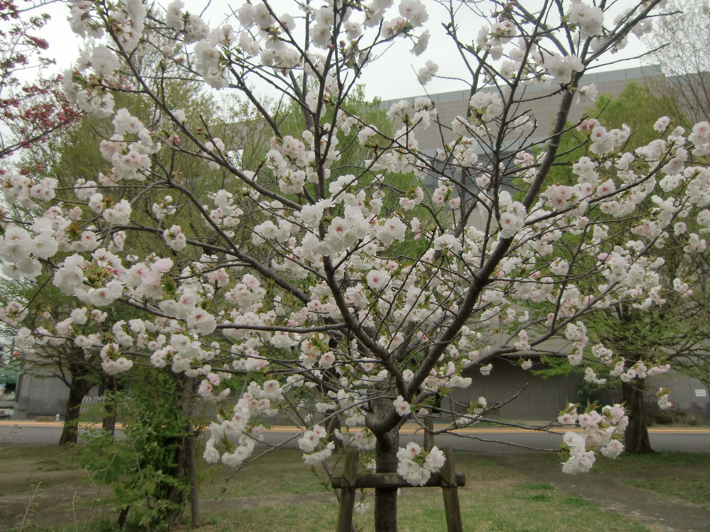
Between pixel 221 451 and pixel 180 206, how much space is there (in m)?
3.51

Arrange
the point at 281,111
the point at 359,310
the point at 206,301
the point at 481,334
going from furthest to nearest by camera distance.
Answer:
the point at 481,334, the point at 281,111, the point at 359,310, the point at 206,301

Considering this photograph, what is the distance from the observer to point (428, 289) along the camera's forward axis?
3.67 m

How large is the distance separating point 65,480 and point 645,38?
13839 millimetres

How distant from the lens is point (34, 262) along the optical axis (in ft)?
6.73

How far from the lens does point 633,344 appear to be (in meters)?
9.45

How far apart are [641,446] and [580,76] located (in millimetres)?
12540

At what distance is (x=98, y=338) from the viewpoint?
188 inches

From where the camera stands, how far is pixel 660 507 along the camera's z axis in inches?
289

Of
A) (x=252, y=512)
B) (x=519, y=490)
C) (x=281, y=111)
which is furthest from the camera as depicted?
(x=281, y=111)

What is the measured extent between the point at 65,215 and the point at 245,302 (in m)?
1.69

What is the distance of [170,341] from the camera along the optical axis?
2661 millimetres

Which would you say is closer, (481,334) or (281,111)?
(281,111)

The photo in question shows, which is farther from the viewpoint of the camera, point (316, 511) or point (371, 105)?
point (371, 105)

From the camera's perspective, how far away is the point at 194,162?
876cm

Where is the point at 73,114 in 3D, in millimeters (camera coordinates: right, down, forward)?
(-3664, -1983, 6311)

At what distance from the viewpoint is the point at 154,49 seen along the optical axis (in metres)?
2.86

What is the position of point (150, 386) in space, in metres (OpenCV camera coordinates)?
(-2.45, 1.43, 5.86)

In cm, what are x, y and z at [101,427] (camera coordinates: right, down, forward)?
(-318, 202, 617)

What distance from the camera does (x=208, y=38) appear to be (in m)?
2.80

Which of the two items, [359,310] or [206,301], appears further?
[359,310]

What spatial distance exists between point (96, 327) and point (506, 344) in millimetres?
8287

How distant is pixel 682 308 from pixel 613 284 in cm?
616
